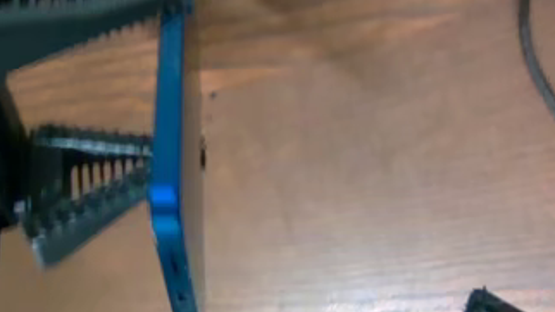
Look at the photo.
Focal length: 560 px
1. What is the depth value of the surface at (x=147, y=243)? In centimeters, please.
about 38.2 centimeters
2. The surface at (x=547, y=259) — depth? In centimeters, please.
about 31.5 centimeters
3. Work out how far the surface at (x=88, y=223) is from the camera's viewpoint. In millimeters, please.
about 216 millimeters
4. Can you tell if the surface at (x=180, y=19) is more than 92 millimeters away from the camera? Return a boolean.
true
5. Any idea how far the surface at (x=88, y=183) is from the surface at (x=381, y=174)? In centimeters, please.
about 17.4 centimeters
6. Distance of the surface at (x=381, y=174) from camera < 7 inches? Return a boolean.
false
